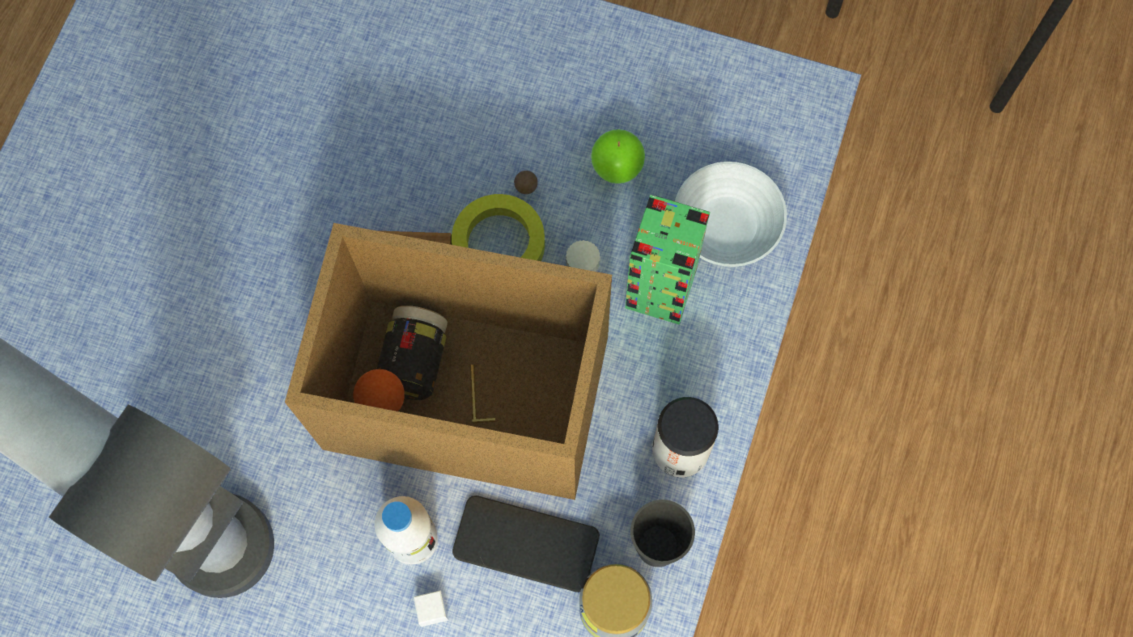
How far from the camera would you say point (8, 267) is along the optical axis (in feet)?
5.570

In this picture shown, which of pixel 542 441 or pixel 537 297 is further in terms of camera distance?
pixel 537 297

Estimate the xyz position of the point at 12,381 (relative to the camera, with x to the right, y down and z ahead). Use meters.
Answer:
(-0.402, 0.046, 1.011)

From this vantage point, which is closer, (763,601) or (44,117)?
(44,117)

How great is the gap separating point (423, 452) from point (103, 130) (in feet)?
2.037

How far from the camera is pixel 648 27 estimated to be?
5.879 feet

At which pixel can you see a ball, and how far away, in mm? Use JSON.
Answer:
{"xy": [525, 182], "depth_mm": 1696}

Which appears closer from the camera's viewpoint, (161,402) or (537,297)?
(537,297)

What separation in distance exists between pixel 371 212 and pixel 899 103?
1.424 meters

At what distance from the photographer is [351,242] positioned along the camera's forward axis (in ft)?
4.871

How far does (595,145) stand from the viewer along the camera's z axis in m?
1.692

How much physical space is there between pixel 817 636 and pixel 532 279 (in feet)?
4.081

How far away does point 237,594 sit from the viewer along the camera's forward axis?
1.566 meters

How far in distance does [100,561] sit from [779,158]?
93.8cm

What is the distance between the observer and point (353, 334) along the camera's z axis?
5.282 ft

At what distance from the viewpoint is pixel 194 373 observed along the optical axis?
1654mm

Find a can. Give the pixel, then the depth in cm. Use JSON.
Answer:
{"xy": [685, 436], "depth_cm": 150.0}

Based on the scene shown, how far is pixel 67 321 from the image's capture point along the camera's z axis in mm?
1676

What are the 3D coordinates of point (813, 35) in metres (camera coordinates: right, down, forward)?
(0.501, -0.575, 2.825)
